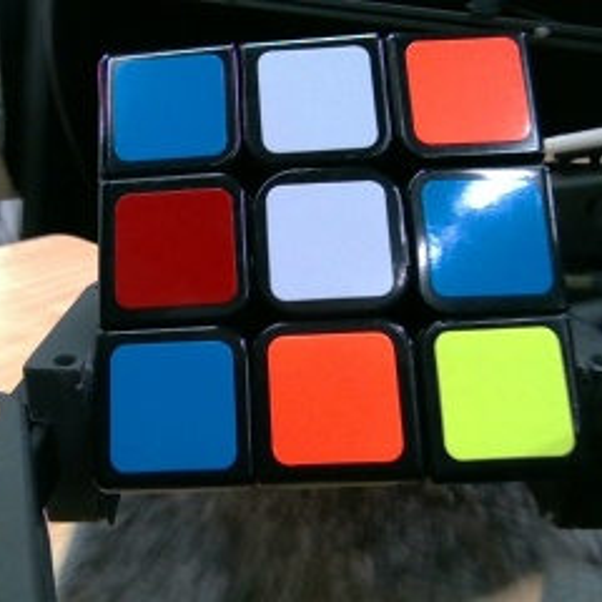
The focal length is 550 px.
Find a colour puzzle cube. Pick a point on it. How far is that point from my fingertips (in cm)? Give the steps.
Where the fingertips would meet: at (296, 337), depth ≈ 11.4 cm
Colour puzzle cube: at (334, 347), depth ≈ 7.6 cm
Ahead = object depth − fingertip depth = 7.6 − 11.4 = -3.8 cm
Right of the fingertips ≈ 0.2 cm
Down from the fingertips ≈ -0.1 cm
Distance = √(ahead² + right² + down²) = √((-3.8)² + 0.2² + (-0.1)²) = 3.8 cm
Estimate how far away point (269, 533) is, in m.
0.312
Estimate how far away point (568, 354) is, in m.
0.074
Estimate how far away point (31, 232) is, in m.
1.555
